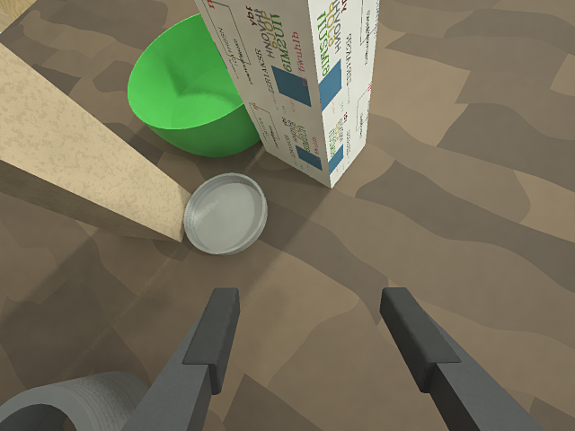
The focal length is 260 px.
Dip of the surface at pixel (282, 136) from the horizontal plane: 90°
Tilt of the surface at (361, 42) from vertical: 0°
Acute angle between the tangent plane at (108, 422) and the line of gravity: 0°
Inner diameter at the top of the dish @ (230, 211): 6.3 centimeters
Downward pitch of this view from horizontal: 65°
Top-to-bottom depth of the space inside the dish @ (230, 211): 1.1 centimeters
